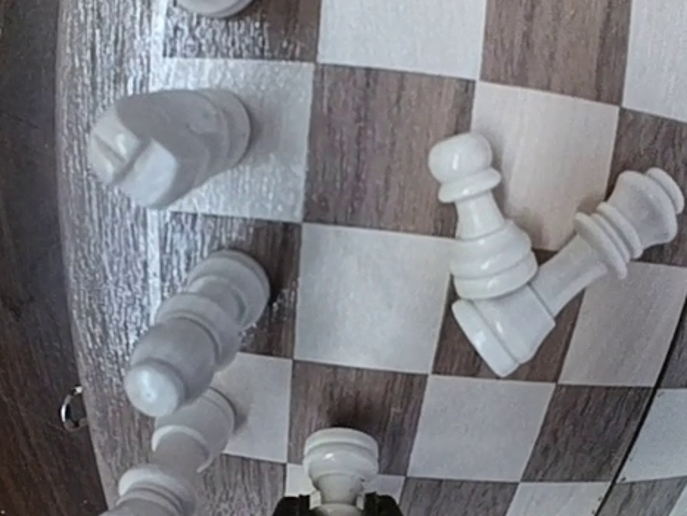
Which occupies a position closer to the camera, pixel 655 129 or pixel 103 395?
pixel 655 129

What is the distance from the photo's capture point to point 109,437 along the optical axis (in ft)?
0.387

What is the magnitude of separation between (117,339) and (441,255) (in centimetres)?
7.5

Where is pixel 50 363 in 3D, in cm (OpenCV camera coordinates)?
(-9.4, 3.4, 14.1)

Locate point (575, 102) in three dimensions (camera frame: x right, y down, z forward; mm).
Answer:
(44, -29, 85)

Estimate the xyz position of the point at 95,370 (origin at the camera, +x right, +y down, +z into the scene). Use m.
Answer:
(-0.061, 0.028, 0.111)

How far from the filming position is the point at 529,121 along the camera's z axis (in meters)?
0.087

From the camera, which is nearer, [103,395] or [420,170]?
[420,170]

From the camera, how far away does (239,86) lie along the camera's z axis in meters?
0.088

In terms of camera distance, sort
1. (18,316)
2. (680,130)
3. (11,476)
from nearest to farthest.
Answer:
(680,130) < (18,316) < (11,476)

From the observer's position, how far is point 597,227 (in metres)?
0.080

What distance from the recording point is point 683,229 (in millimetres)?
91

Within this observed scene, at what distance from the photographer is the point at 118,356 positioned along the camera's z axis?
0.109 metres

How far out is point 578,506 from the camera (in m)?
0.117

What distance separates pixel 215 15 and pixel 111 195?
4.3 cm

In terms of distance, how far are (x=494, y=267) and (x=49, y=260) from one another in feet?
0.395

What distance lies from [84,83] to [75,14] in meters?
0.015

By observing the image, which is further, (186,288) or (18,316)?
(18,316)

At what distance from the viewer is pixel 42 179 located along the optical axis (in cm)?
12.1

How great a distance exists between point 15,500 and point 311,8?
221 millimetres

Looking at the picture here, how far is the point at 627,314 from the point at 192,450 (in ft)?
0.320

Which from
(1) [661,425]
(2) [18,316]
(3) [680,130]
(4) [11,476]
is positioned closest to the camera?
(3) [680,130]

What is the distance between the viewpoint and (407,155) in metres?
0.091
